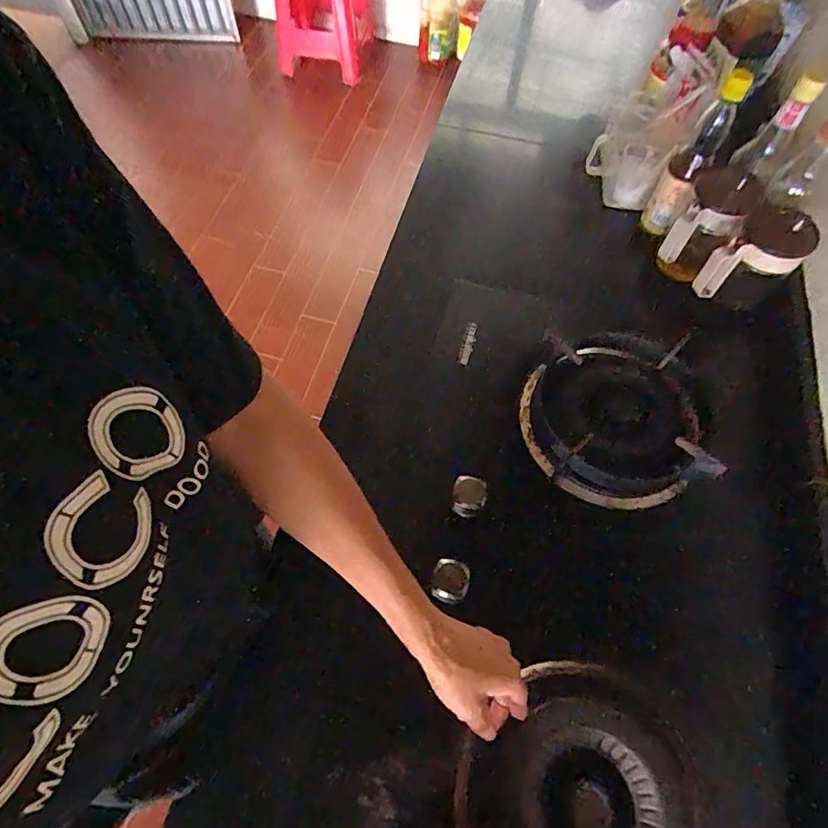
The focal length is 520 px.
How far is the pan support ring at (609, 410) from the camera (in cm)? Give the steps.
Edge pixels: (517, 415), (710, 415)
Actual span ≈ 23.6 cm
Apparent span = 710 - 517 = 193 px
Distance from the camera = focal length × actual span / apparent span = 520 × 23.6 / 193 = 63.6 cm
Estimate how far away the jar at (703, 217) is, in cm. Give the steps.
Edge pixels: (740, 168), (671, 279)
Actual span ≈ 18.9 cm
Apparent span = √((740 - 671)² + (279 - 168)²) = 131 px
Distance from the camera = focal length × actual span / apparent span = 520 × 18.9 / 131 = 75.0 cm
